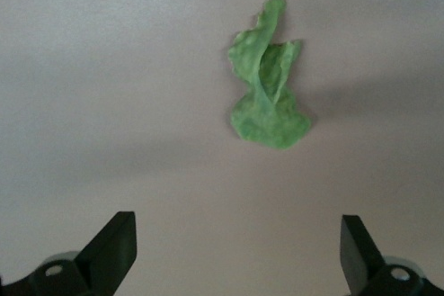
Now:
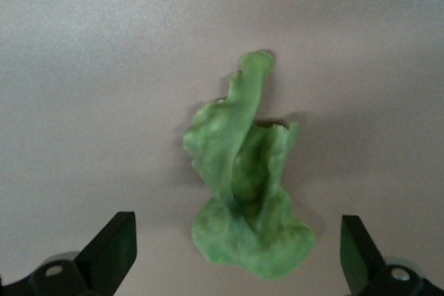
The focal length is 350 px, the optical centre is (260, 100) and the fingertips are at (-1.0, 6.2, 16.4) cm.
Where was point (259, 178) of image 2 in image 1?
[275, 74]
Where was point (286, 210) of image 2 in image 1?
[291, 104]
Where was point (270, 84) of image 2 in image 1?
[282, 19]
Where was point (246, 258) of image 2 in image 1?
[266, 125]
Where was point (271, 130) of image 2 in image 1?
[283, 46]
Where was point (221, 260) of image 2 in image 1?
[249, 136]
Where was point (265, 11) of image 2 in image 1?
out of view
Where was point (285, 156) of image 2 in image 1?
[291, 60]
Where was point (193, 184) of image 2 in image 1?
[232, 86]
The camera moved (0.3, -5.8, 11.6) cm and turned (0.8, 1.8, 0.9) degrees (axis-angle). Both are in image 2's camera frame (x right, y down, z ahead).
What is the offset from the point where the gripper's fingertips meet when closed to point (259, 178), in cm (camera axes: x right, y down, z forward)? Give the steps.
Match in image 1: (275, 74)
Lens distortion: small
Without the rotation = (275, 74) rotated by (-0.8, -1.8, -0.9) degrees = (264, 79)
Shift in y = 79 - 178 = -99 px
Pixels from centre = 79 - 100 = -21 px
Depth = (focal length · move down - pixels from centre · move ahead) / shift = (350 · (-5.8) - (-21) · 11.6) / (-99) = (-2030 - (-243.6)) / (-99) = -1786.4 / (-99) = 18.0 cm
Right of the camera = (x - centre x) · depth / focal length = (259 - 260) · 18.0 / 350 = -0.1 cm
Down from the camera = (y - centre y) · depth / focal length = (178 - 100) · 18.0 / 350 = 4.0 cm
Offset = (right, down, depth) - fingertips = (-0.1, 4.0, 18.0) - (-1.0, 6.2, 16.4) = (0.9, -2.2, 1.6) cm
Would the fingertips close on that exact spot? no
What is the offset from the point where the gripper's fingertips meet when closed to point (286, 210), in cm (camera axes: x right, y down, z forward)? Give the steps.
Match in image 1: (291, 104)
Lens distortion: small
Without the rotation = (291, 104) rotated by (-0.8, -1.8, -0.9) degrees = (280, 108)
Shift in y = 108 - 210 = -102 px
Pixels from centre = 108 - 100 = 8 px
Depth = (focal length · move down - pixels from centre · move ahead) / shift = (350 · (-5.8) - 8 · 11.6) / (-102) = (-2030 - 92.8) / (-102) = -2122.8 / (-102) = 20.8 cm
Right of the camera = (x - centre x) · depth / focal length = (286 - 260) · 20.8 / 350 = 1.5 cm
Down from the camera = (y - centre y) · depth / focal length = (210 - 100) · 20.8 / 350 = 6.5 cm
Offset = (right, down, depth) - fingertips = (1.5, 6.5, 20.8) - (-1.0, 6.2, 16.4) = (2.5, 0.3, 4.4) cm
Would the fingertips close on that exact spot? no
